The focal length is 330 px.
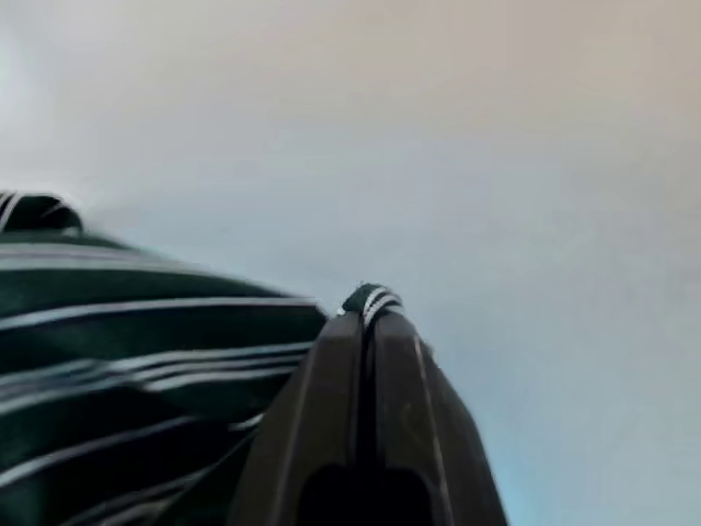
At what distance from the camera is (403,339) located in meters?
0.072

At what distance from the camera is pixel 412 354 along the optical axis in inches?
2.69

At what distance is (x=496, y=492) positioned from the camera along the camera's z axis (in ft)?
0.178

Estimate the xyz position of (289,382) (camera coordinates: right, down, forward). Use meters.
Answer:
(-0.013, 0.019, 0.064)

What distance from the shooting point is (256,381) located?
0.310 ft

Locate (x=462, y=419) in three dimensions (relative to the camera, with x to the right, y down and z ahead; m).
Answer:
(0.019, 0.024, 0.060)

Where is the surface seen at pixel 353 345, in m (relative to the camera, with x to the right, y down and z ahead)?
(-0.001, 0.013, 0.071)

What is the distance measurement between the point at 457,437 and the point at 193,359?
0.074m

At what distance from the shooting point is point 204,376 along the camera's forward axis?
0.306ft

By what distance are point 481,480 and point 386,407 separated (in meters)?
0.019

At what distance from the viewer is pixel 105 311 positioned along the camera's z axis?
9.4 cm

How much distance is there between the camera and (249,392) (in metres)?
0.093

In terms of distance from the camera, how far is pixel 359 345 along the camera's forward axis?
7.2cm

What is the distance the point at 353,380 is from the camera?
6.4 cm
